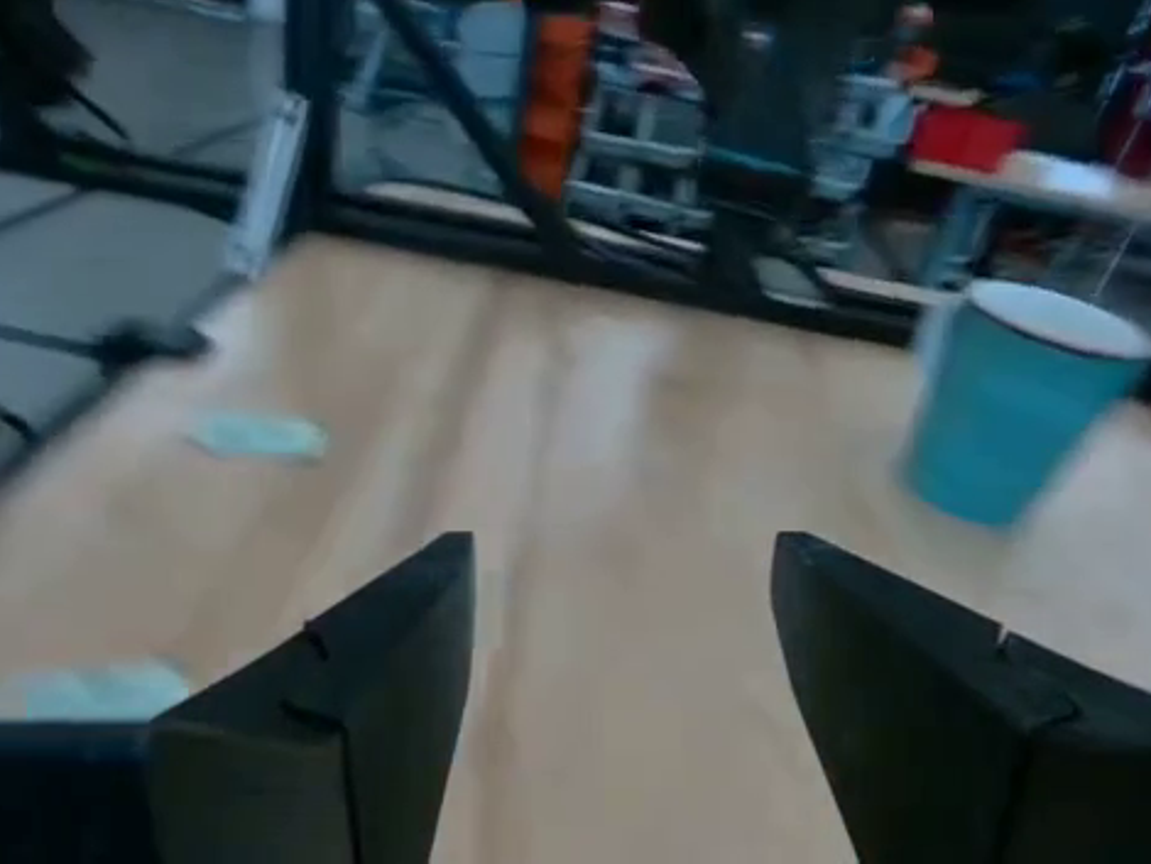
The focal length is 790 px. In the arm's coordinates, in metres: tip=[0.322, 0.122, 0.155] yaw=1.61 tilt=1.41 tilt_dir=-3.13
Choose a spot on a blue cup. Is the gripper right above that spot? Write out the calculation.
Blue cup: at (1019, 402)
Where the gripper would land: below the picture
Error right in the picture ≈ 0.249 m
Error up in the picture ≈ 0.269 m
Picture right, in the arm's axes = (cos(yaw), sin(yaw)) = (cos(1.61), sin(1.61)) = (-0.039, 0.999)
Picture up, in the arm's axes = (-sin(yaw), cos(yaw)) = (-0.999, -0.039)
Move = error right × picture right + error up × picture up = 0.249 × (-0.039, 0.999) + 0.269 × (-0.999, -0.039) = (-0.278, 0.238) m
Goal = tip + move = (0.322, 0.122) + (-0.278, 0.238) = (0.044, 0.360) m
Distance to move = √((-0.278)² + 0.238²) = 0.366 m
Lined up (within 0.02 m)? 0.366 ≥ 0.02, so no
